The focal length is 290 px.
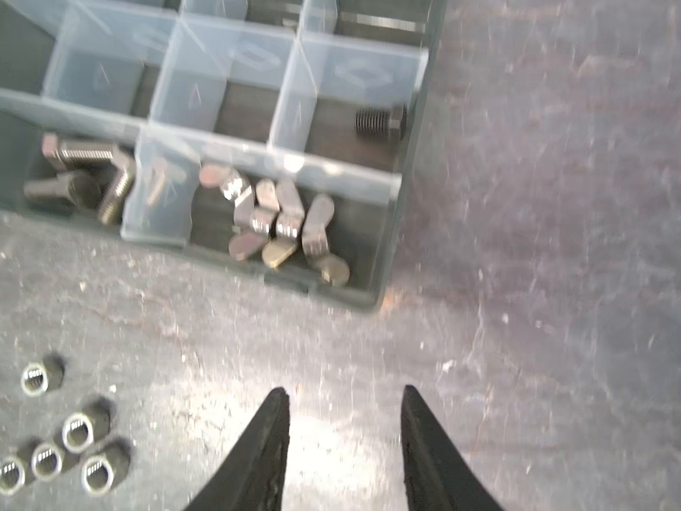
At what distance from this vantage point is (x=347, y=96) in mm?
199

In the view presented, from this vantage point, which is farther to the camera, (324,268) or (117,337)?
(117,337)

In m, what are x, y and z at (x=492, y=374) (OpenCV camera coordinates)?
(0.098, 0.071, 0.185)

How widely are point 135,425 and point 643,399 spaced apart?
1.096 feet

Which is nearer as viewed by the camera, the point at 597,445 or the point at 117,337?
the point at 597,445

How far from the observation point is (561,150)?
0.621ft

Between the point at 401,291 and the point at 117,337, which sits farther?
the point at 117,337

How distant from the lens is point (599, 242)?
18.3cm

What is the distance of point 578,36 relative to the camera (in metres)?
0.193

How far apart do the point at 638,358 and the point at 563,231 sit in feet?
0.274

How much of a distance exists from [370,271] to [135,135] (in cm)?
17.2

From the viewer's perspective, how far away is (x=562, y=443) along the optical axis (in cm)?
17.8

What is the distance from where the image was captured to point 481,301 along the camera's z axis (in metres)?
0.189

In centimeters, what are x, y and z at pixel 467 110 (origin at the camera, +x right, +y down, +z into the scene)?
(9.0, -9.6, 19.8)

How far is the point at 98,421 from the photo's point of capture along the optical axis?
20.6 cm

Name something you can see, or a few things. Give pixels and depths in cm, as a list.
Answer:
- single black screw (380, 122): 19.7 cm

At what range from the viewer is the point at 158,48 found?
20.1 cm

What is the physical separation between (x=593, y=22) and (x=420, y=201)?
0.170 m
